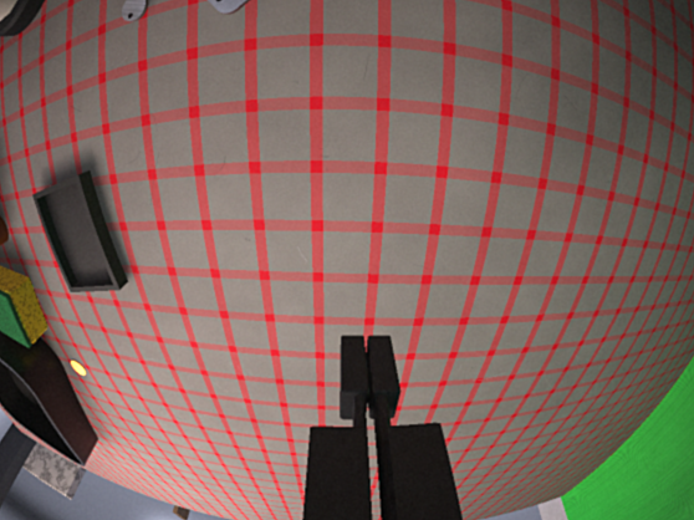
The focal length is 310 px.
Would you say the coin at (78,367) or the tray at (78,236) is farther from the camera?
coin

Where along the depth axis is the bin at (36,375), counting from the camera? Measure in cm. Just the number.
21

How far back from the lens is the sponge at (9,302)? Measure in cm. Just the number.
17

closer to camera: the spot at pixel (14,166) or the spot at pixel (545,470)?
spot at pixel (14,166)

